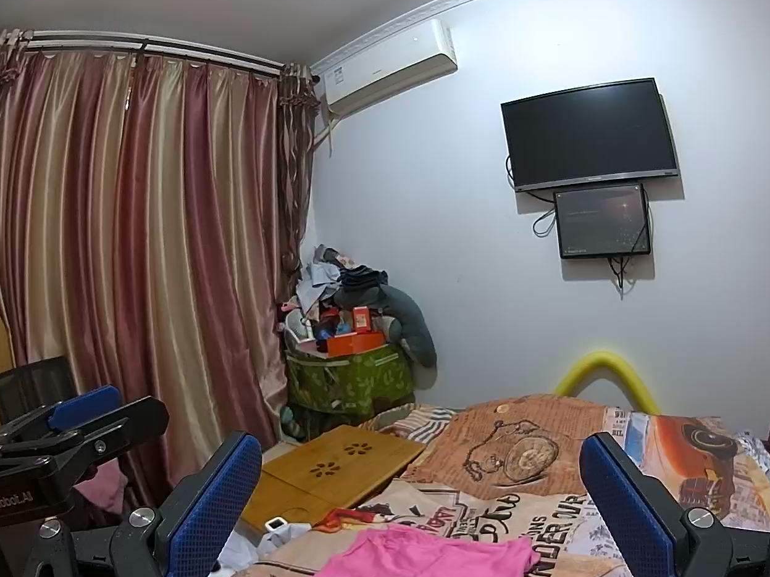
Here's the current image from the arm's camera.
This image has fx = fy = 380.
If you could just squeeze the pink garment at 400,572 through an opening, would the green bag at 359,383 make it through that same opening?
No.
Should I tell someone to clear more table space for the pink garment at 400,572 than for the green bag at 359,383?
No.
